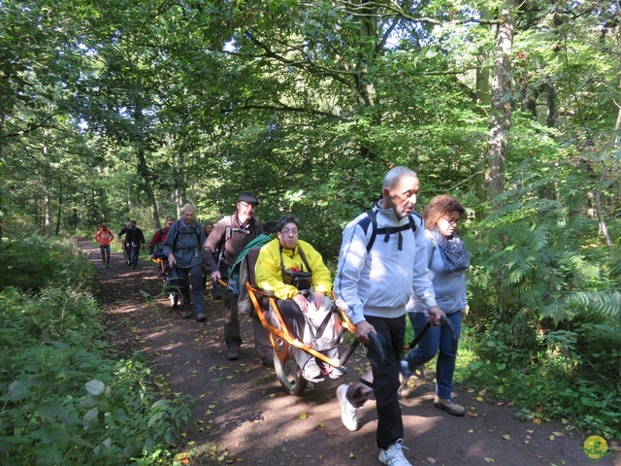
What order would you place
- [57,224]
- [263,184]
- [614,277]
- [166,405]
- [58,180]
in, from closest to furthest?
[166,405], [614,277], [263,184], [58,180], [57,224]

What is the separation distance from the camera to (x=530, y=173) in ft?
16.9

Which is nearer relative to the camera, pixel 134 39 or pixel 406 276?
pixel 406 276

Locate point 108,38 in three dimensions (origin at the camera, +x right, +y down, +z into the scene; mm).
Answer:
(-4915, -4727, 9414)

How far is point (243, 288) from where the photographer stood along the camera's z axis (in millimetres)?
4953

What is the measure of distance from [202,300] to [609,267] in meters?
6.51

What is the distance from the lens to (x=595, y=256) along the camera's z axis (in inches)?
177

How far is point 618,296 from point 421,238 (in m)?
2.20

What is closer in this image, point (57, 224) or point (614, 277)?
point (614, 277)

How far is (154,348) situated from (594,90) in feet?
25.2

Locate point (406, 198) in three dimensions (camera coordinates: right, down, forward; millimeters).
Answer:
(688, -248, 2789)

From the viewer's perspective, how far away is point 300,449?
3.35 meters

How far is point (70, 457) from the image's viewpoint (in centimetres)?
237

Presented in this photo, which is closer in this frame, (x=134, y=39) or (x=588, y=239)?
(x=588, y=239)

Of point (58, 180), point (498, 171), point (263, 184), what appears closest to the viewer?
point (498, 171)

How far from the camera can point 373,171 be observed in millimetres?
7648

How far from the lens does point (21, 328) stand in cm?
480

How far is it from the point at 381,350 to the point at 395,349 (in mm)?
524

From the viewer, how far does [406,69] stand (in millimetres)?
7680

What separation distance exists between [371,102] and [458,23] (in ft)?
8.88

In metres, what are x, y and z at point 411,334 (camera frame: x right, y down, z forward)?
(1.54, 1.54, 5.89)

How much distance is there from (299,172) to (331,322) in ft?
23.3

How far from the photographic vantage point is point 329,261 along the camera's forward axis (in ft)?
34.7
